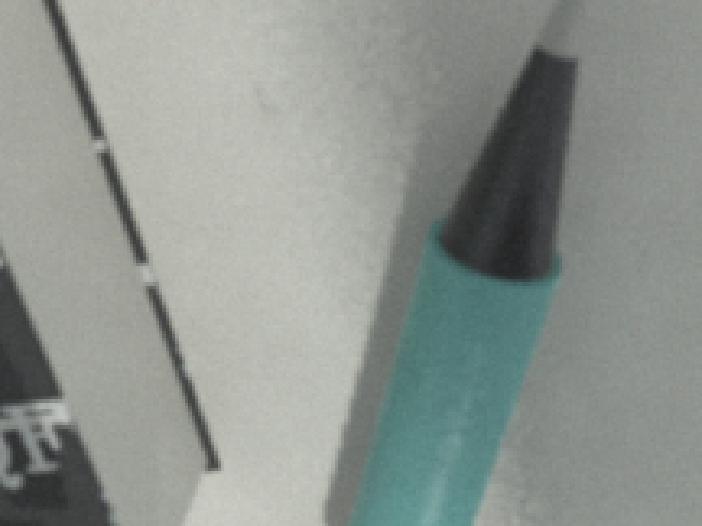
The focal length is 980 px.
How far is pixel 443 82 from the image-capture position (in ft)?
0.418

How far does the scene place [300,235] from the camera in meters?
0.142

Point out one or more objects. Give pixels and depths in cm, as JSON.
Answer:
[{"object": "marker", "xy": [463, 358], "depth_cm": 12.7}]

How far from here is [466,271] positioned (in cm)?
12.2

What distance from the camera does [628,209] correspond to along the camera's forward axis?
0.133 meters

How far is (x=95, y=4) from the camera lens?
0.129m

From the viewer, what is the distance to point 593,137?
0.128m
